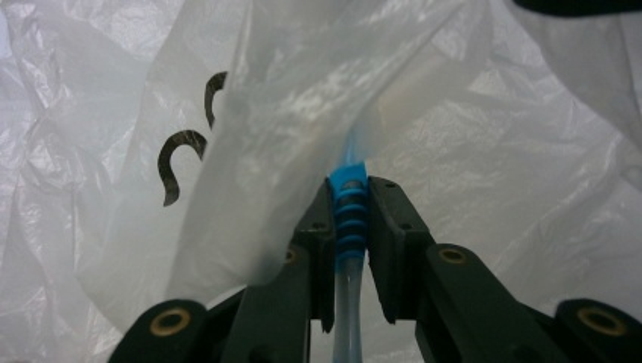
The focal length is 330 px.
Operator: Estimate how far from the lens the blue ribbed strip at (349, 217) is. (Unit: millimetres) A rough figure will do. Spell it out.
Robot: ninety-five millimetres
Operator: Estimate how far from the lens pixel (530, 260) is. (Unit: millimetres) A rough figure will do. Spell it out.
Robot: one hundred ninety-three millimetres
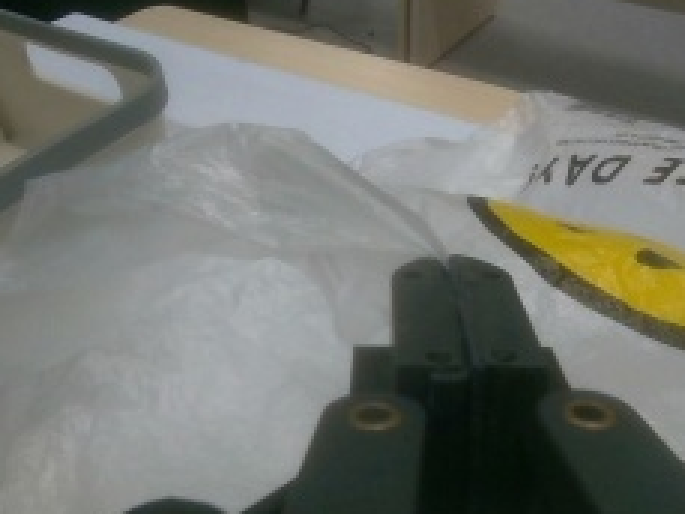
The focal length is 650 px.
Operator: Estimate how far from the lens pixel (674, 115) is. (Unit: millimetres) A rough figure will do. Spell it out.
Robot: one thousand seven hundred fifty-six millimetres
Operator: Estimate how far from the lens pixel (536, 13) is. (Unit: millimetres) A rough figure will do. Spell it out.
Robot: two thousand two hundred seventy-one millimetres
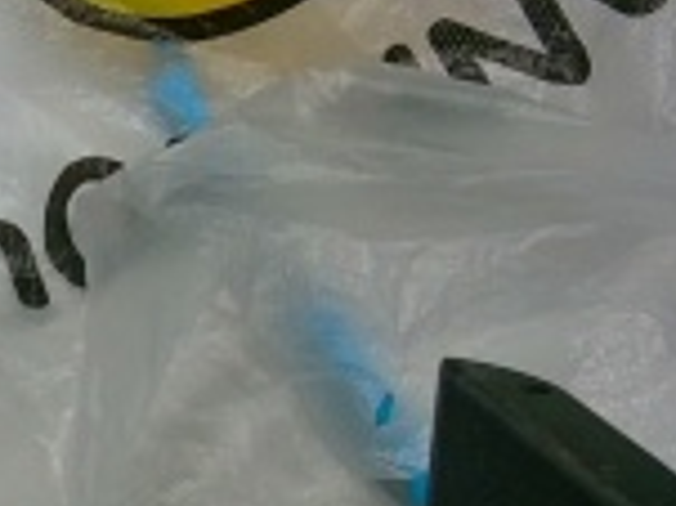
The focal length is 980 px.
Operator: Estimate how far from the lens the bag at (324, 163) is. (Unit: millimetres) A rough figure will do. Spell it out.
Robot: two hundred thirty millimetres
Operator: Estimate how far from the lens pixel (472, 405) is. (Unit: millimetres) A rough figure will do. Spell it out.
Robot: one hundred one millimetres
